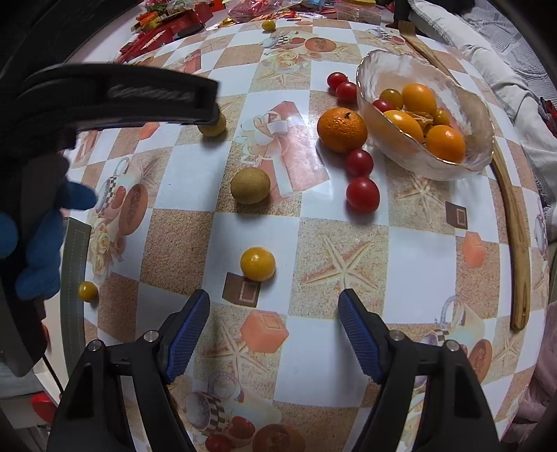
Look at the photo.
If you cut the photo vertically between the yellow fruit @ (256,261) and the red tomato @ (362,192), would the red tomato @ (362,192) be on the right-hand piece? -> yes
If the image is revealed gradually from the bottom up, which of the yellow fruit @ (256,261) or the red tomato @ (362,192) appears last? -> the red tomato
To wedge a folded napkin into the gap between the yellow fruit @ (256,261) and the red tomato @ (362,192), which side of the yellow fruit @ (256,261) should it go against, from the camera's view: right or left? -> right
